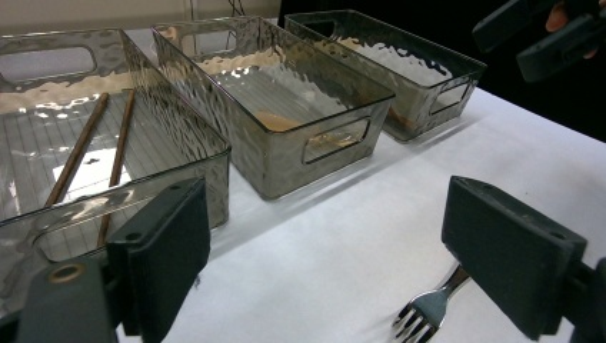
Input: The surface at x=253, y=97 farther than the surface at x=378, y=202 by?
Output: 121 millimeters
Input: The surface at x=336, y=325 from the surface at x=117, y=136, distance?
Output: 282 millimeters
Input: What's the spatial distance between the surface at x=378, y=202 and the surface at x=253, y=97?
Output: 226 millimeters
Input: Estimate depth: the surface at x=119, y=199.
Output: 177 millimeters
